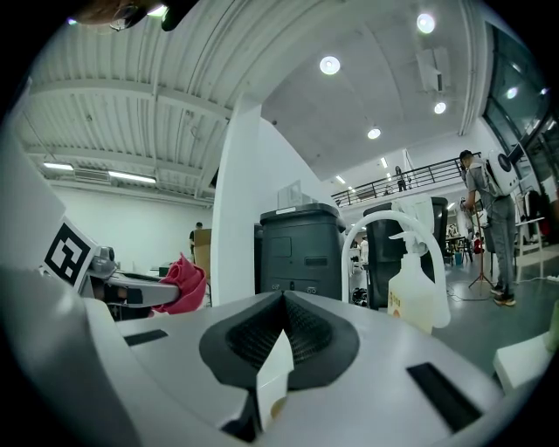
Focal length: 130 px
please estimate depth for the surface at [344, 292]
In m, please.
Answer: 0.280
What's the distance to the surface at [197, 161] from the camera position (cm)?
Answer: 236.3
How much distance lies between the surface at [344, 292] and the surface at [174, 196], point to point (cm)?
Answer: 460.9
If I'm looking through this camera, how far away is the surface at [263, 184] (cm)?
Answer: 220.3
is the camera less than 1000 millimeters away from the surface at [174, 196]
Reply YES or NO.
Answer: NO
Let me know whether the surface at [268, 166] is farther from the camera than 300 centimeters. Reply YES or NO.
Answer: NO
